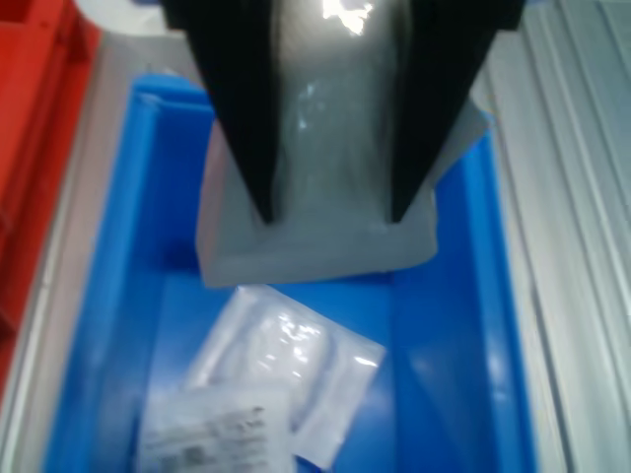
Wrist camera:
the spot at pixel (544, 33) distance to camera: 492 millimetres
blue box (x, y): (454, 326)
